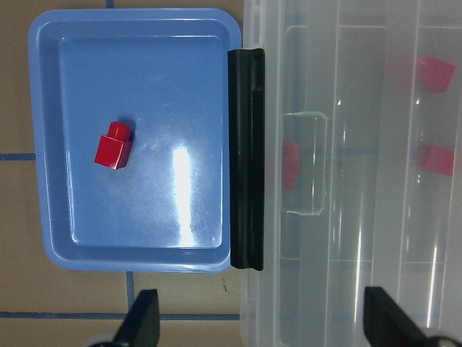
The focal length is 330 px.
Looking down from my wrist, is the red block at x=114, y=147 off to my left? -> Yes
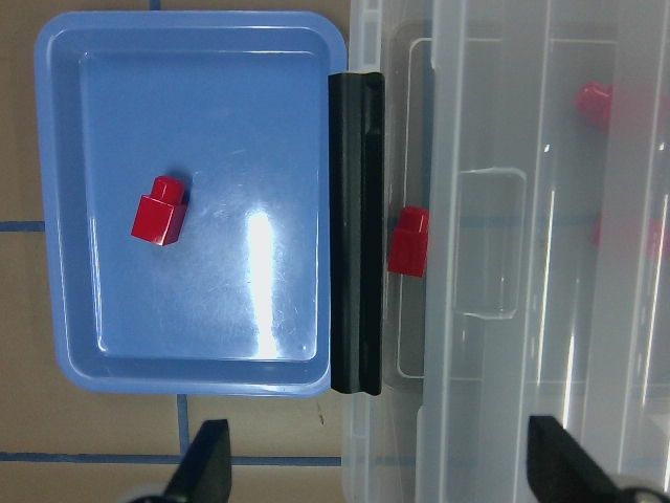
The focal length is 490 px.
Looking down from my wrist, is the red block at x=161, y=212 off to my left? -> Yes
